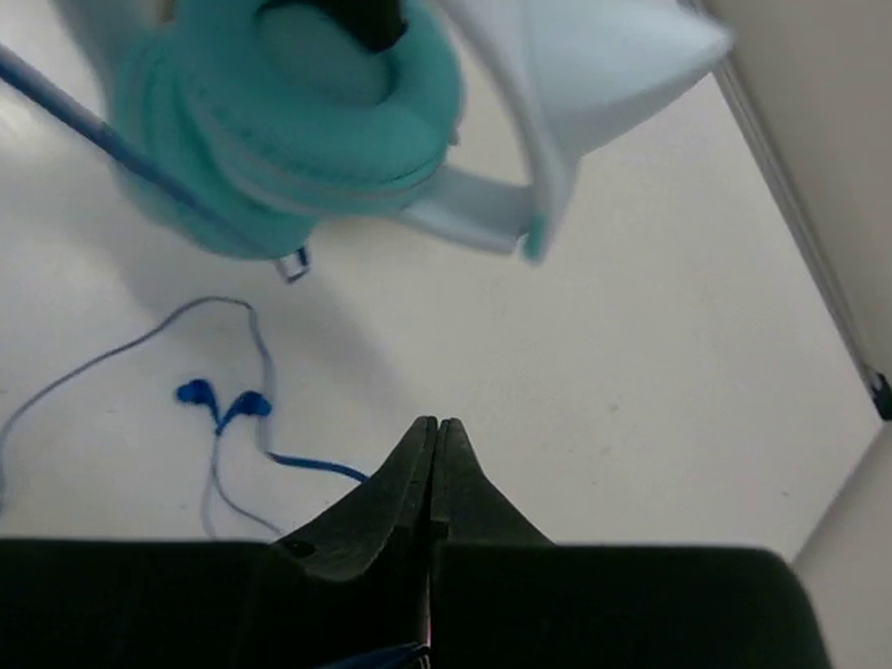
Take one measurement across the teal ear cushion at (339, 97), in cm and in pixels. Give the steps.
Real span ≈ 7.7 cm
Opposite edges: (178, 70), (457, 118)
Apparent span = sqrt((457 - 178)^2 + (118 - 70)^2) = 283 px
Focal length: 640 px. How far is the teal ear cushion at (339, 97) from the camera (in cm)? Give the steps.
Depth = focal length * real span / apparent span = 640 * 7.7 / 283 = 17.4 cm
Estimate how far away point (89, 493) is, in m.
0.371
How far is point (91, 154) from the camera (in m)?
0.370
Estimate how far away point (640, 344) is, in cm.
56.7
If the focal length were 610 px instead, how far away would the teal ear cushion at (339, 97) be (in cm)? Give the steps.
Depth = focal length * real span / apparent span = 610 * 7.7 / 283 = 16.6 cm
